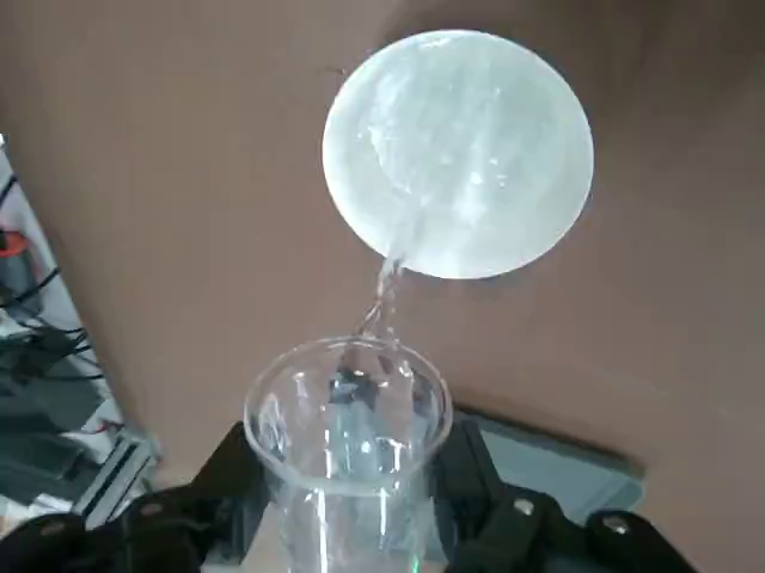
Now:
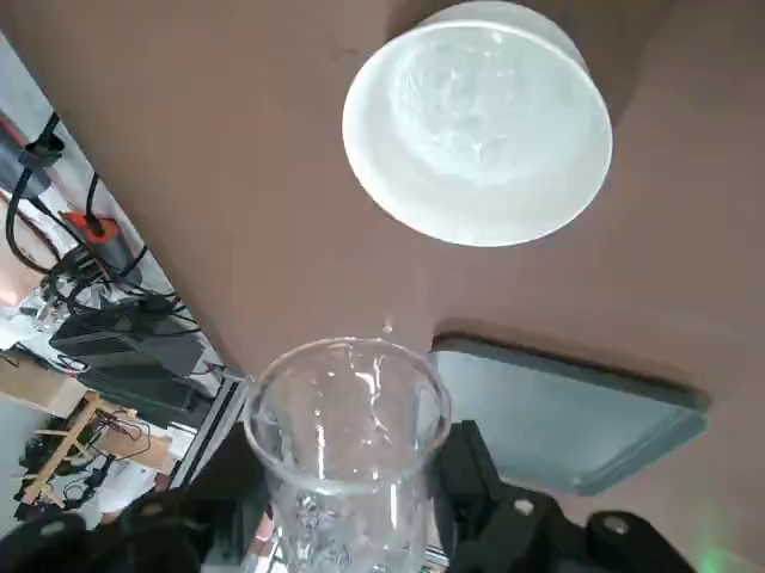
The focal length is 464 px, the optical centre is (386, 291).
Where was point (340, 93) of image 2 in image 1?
[319, 113]
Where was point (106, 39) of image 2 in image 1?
[64, 24]
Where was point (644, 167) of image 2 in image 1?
[603, 217]
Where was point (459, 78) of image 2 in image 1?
[444, 104]
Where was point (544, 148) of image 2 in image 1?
[519, 182]
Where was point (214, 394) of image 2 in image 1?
[103, 460]
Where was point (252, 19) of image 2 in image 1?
[237, 24]
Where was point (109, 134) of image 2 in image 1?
[42, 131]
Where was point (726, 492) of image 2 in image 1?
hidden
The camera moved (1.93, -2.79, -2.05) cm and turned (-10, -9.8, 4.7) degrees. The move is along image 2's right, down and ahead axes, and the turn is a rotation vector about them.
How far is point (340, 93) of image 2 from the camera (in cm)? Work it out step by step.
Match in image 1: (319, 113)
Lens distortion: small
Without the rotation = (319, 113) rotated by (10, 9.8, -4.7) degrees = (378, 19)
Disparity in y = 19 - 93 = -74 px
Pixels from centre = 19 - 291 = -272 px
Depth = (focal length × move down - pixels from centre × move ahead) / disparity = (464 × (-2.79) - (-272) × (-2.05)) / (-74) = (-1294.56 - 557.6) / (-74) = -1852.16 / (-74) = 25.0 cm
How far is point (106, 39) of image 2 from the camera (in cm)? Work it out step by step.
Match in image 1: (64, 24)
Lens distortion: small
Without the rotation = (64, 24) rotated by (10, 9.8, -4.7) degrees = (119, -34)
Disparity in y = -34 - 39 = -73 px
Pixels from centre = -34 - 291 = -325 px
Depth = (focal length × move down - pixels from centre × move ahead) / disparity = (464 × (-2.79) - (-325) × (-2.05)) / (-73) = (-1294.56 - 666.25) / (-73) = -1960.81 / (-73) = 26.9 cm
